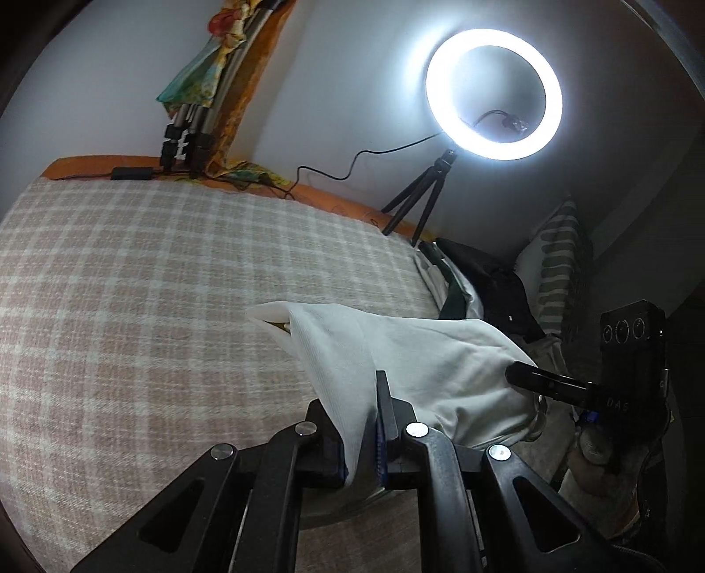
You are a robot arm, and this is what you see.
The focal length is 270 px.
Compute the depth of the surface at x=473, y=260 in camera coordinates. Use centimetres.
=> ~41.9 cm
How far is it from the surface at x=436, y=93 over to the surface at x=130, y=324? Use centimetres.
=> ~52.1 cm
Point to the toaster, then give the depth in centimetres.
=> This photo doesn't show any toaster.
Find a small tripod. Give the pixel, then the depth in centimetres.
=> x=440, y=166, 43.7 cm
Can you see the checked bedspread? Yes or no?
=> Yes
